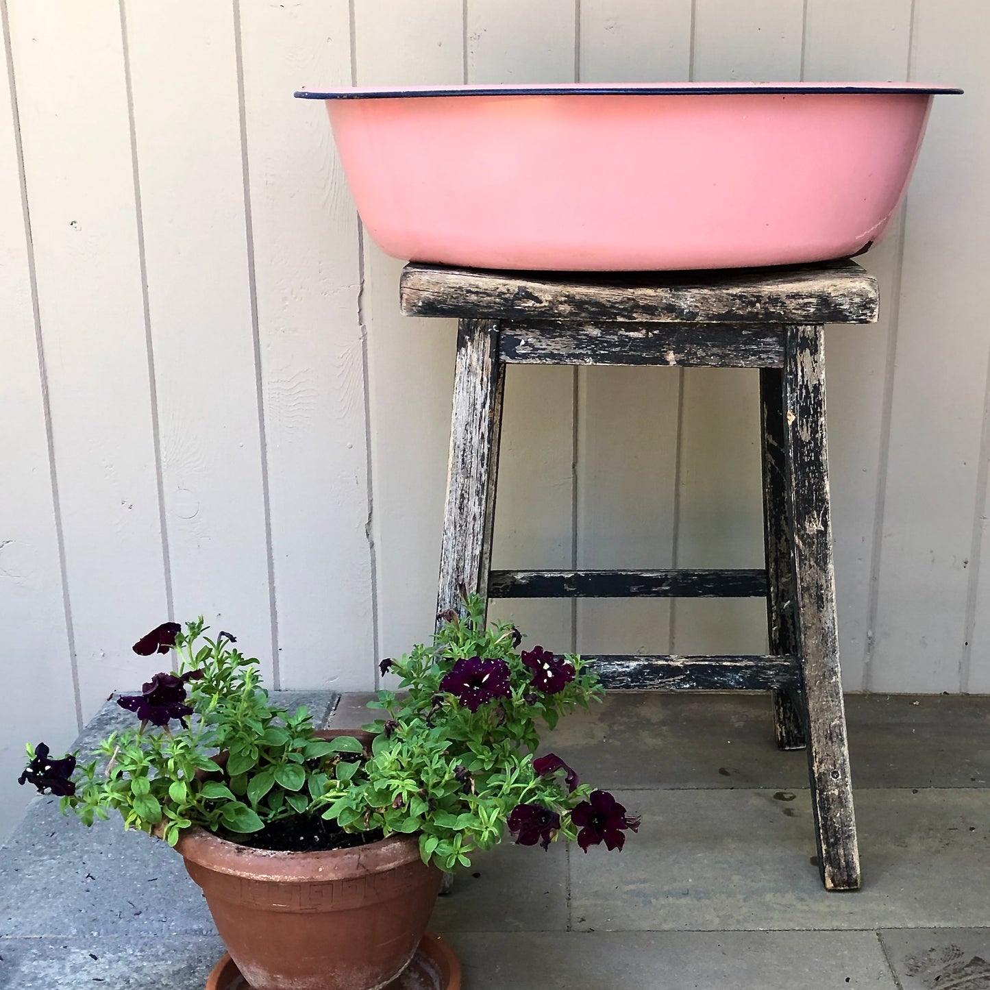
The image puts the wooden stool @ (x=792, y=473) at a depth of 5.6 feet.
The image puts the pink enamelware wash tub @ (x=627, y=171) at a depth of 5.0 feet.
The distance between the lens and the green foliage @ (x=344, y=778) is 5.1 feet.
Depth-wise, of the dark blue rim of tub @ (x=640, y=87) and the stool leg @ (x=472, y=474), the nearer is the dark blue rim of tub.
